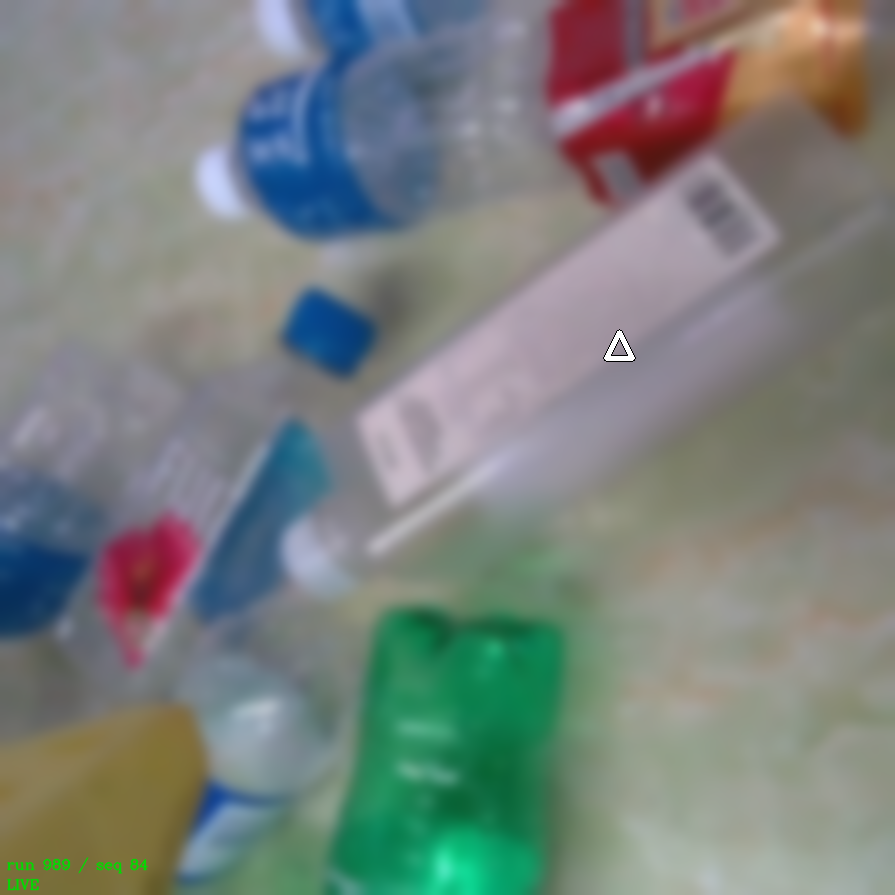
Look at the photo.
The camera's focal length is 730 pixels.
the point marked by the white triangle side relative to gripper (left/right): right
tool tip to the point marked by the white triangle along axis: 11.3 centimeters
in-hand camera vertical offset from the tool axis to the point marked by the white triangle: up by 1.7 centimeters
